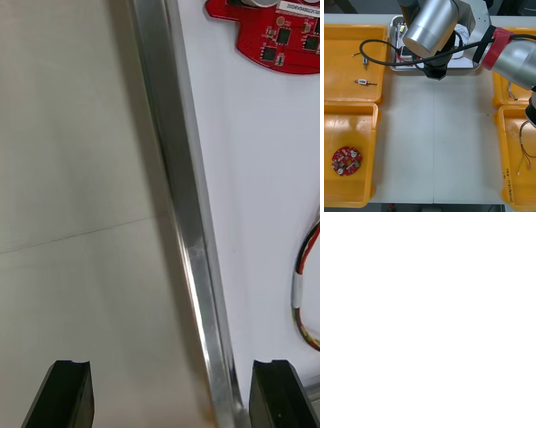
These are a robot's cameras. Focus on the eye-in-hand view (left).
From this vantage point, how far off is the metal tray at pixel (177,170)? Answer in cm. about 15.0 cm
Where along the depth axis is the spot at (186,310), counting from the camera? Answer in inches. about 8.1 in
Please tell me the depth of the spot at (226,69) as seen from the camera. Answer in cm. about 15.1 cm
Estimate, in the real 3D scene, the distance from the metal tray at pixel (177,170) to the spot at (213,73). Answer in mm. about 46 mm
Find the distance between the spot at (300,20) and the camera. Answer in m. about 0.142 m
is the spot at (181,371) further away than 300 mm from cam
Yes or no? no
